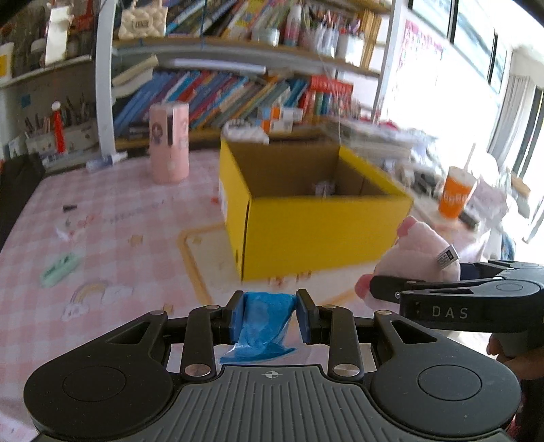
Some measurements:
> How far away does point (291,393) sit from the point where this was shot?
About 5.2 cm.
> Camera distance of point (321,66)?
About 94.7 cm.
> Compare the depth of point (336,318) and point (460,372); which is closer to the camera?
Point (460,372).
